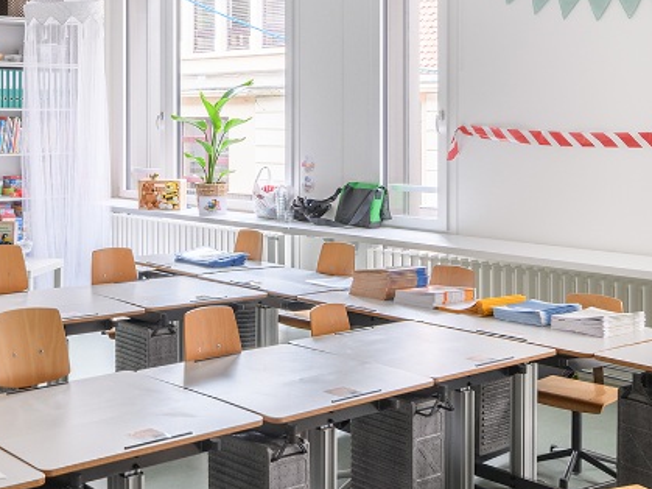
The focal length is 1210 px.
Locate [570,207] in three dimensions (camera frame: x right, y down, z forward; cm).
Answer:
(149, -22, 779)

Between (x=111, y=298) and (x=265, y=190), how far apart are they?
10.3 ft

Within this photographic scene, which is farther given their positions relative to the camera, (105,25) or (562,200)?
(105,25)

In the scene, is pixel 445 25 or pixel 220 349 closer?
pixel 220 349

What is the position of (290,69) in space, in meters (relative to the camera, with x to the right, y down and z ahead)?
(-0.29, -1.34, 9.40)

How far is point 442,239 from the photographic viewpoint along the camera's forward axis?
8271mm

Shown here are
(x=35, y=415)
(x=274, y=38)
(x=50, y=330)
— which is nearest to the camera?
(x=35, y=415)

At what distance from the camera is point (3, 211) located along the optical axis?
9836mm

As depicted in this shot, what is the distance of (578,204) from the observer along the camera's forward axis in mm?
7747

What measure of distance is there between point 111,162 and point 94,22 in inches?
70.4

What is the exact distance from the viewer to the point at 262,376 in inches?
182

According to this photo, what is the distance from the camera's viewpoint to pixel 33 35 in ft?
31.2

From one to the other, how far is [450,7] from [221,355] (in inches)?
162

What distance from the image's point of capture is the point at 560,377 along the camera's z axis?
583 centimetres

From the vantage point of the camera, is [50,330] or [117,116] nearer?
[50,330]

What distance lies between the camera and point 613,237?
7.59 meters

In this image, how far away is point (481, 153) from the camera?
325 inches

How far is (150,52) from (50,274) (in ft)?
7.97

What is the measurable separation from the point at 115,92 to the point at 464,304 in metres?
5.78

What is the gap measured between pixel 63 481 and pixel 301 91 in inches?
241

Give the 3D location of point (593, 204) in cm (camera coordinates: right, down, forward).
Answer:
(160, -23, 767)

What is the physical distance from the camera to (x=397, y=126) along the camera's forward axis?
28.9 ft

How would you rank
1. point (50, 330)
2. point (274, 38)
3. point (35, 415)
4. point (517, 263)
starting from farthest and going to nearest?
point (274, 38) → point (517, 263) → point (50, 330) → point (35, 415)
